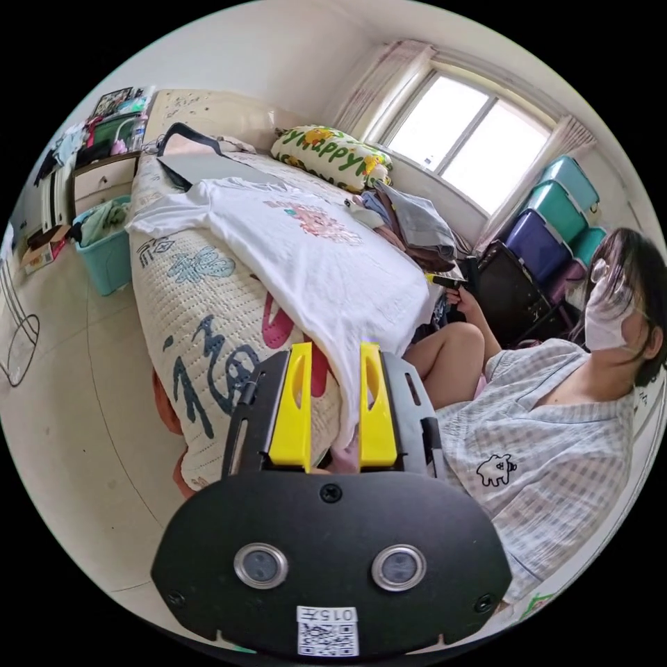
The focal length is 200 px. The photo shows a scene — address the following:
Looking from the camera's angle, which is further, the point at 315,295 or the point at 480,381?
the point at 480,381

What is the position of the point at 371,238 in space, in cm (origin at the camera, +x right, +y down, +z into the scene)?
(9.9, -29.3, 51.4)

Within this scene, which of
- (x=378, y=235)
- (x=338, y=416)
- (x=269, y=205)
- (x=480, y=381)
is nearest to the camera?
(x=338, y=416)

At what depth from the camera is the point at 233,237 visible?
0.238 m

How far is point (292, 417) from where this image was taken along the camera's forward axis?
74 millimetres

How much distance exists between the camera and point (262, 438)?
0.065 m

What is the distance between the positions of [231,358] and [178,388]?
0.063 meters

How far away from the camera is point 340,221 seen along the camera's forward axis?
496 millimetres

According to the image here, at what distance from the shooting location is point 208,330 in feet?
0.517

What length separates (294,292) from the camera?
215 millimetres

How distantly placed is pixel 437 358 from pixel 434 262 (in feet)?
1.309

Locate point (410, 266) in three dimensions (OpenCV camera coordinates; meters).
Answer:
(0.215, -0.215, 0.521)

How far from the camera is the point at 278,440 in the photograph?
0.066 metres

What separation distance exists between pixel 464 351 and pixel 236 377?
21.69 inches

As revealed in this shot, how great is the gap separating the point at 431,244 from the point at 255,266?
64.8cm

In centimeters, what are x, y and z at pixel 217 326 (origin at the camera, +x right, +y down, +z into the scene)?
(-11.2, -1.2, 16.2)

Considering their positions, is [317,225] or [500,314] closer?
[317,225]

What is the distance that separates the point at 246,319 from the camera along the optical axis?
0.574 feet

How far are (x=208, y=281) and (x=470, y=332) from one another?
1.983 feet

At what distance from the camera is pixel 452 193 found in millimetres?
1237

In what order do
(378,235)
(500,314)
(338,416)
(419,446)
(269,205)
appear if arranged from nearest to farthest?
(419,446) → (338,416) → (269,205) → (378,235) → (500,314)

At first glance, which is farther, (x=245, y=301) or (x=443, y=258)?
(x=443, y=258)

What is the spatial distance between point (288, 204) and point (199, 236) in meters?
0.286
